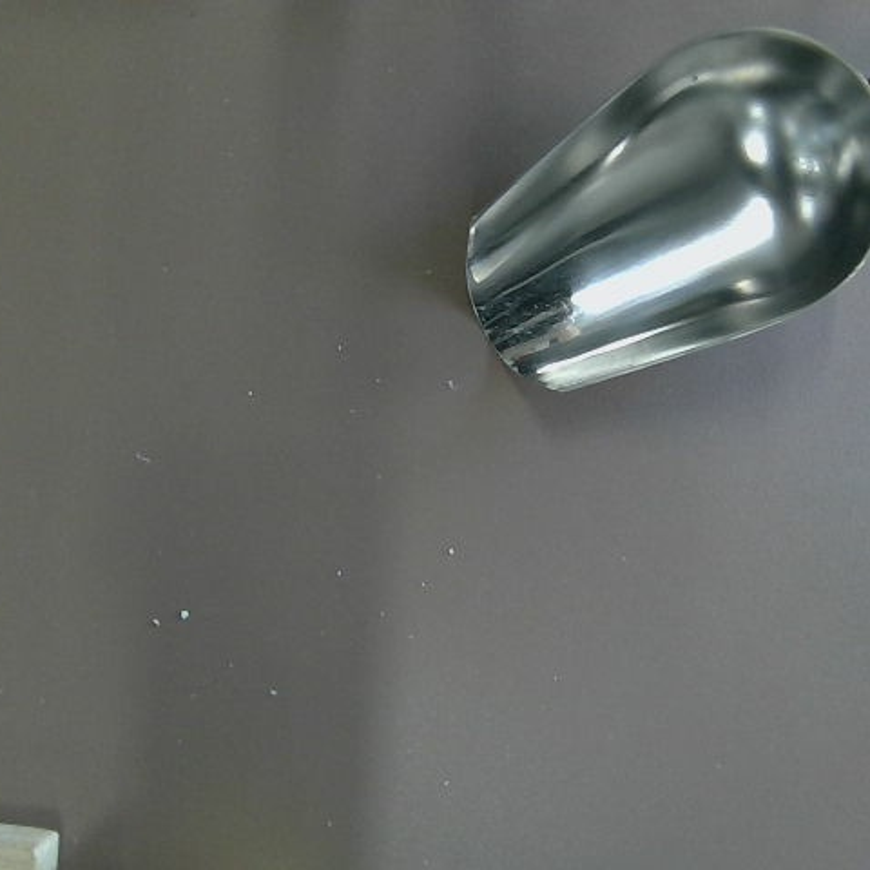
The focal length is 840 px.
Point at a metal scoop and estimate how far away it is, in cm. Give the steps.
Location: (718, 198)
Edge pixels: (687, 46), (854, 267)
Size in the image = √((854 − 687)² + (267 − 46)²) = 277 px
Actual size ≈ 9.2 cm
Distance from the camera = focal length × actual size / size in the image = 840 × 9.2 / 277 = 27.9 cm
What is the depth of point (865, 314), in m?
0.319
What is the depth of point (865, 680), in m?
0.318
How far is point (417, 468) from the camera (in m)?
0.316
